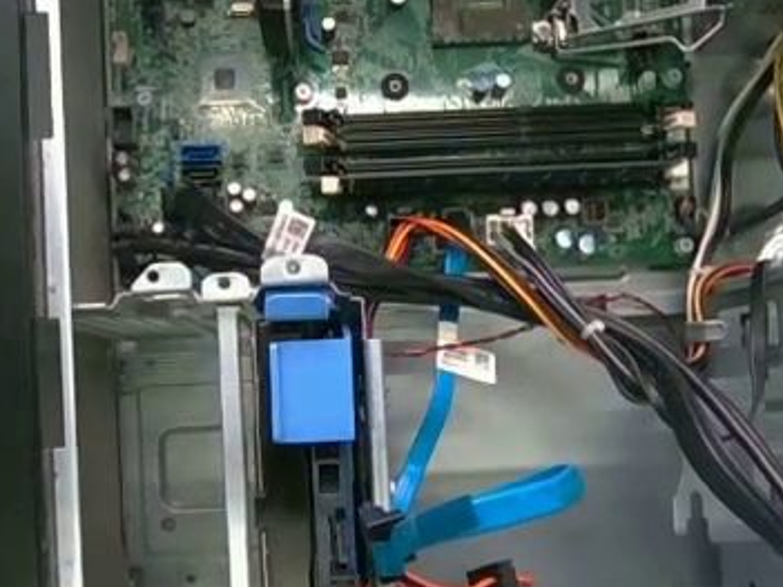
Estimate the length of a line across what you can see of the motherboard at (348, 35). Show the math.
Real size ≈ 24.8 cm
Edge pixels: (108, 35), (706, 35)
Size in the image = 706 - 108 = 598 px
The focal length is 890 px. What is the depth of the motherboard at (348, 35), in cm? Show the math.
Distance from the camera = focal length * real size / size in the image = 890 * 24.8 / 598 = 36.9 cm
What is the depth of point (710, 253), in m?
0.36
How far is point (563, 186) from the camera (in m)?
0.36
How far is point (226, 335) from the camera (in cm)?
23.0
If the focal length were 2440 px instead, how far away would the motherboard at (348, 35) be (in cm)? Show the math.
Distance from the camera = focal length * real size / size in the image = 2440 * 24.8 / 598 = 101.2 cm
